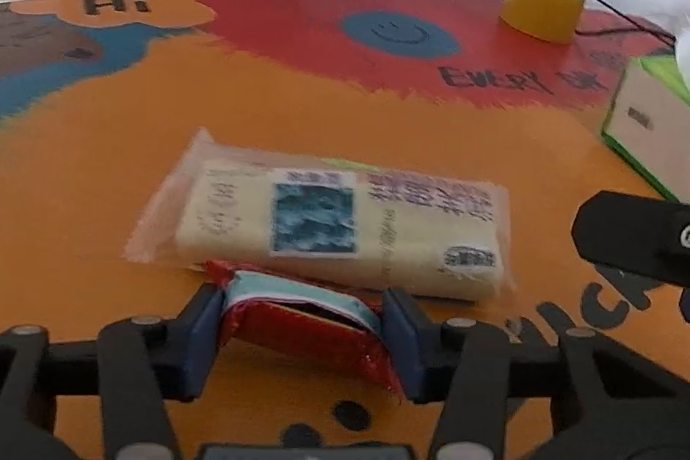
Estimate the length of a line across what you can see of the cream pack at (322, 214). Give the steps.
True size: about 12.9 cm
Edges: (154, 194), (508, 238)
Size in pixels = sqrt((508 - 154)^2 + (238 - 194)^2) = 357 px
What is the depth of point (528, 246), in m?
0.224
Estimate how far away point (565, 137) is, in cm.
31.1
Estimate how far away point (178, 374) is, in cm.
9.8
